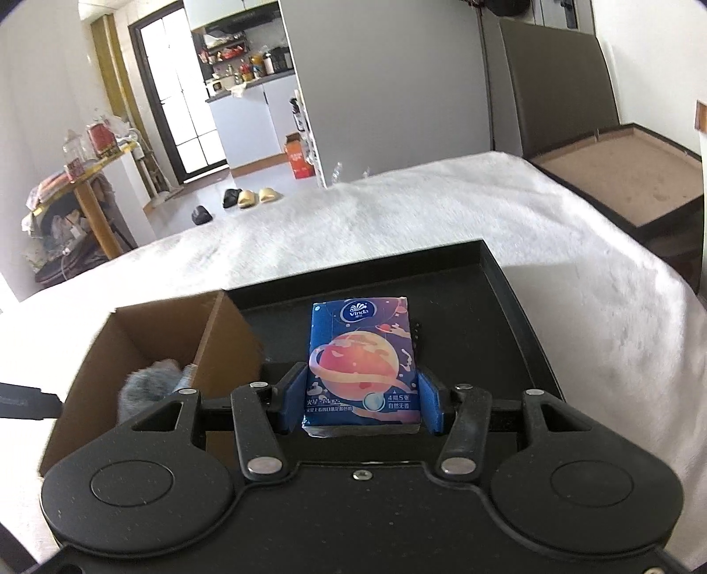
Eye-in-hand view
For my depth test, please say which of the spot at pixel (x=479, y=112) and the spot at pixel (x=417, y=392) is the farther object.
The spot at pixel (x=479, y=112) lies farther out.

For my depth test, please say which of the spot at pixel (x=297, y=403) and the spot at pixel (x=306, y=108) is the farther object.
The spot at pixel (x=306, y=108) lies farther out.

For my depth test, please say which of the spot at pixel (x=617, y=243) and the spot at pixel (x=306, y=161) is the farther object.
The spot at pixel (x=306, y=161) lies farther out.

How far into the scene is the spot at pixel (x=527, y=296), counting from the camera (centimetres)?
About 29.7 cm from the camera.

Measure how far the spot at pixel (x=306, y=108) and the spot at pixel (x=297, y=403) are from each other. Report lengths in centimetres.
Around 143.7 cm, point to point.

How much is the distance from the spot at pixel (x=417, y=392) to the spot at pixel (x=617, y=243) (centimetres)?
Somewhere around 36.9 cm.

